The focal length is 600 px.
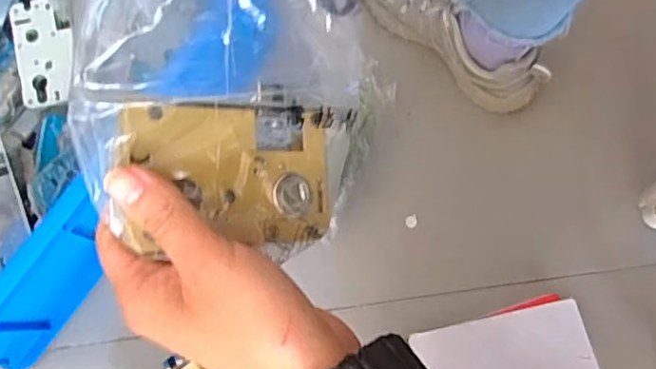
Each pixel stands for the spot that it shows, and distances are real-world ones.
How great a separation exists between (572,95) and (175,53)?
2.053 feet

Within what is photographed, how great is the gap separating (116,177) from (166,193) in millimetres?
19

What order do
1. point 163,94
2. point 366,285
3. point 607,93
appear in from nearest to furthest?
point 163,94
point 366,285
point 607,93

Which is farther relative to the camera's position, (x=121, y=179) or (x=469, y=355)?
(x=469, y=355)

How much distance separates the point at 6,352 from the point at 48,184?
0.166 meters

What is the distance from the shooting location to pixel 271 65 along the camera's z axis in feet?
0.831

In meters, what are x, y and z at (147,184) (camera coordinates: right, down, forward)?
(-0.068, 0.000, 0.222)

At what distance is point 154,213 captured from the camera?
221 mm

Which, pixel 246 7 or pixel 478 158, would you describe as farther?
pixel 478 158

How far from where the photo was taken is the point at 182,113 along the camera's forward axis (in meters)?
0.242

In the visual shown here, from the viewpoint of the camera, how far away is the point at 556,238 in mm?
666

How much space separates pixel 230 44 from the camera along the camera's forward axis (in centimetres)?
24.0

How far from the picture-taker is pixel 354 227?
25.13 inches

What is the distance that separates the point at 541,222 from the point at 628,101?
0.675 feet

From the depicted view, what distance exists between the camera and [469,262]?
0.648m

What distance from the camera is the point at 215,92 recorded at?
9.61 inches

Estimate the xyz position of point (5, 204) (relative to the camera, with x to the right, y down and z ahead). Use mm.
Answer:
(-314, 20, 574)

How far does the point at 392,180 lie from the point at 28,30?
408 mm

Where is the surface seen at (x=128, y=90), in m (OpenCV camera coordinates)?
(-0.076, -0.036, 0.226)

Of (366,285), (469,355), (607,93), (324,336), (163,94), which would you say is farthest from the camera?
(607,93)

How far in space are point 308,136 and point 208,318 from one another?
10.0 centimetres

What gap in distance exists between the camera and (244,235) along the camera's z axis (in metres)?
0.251
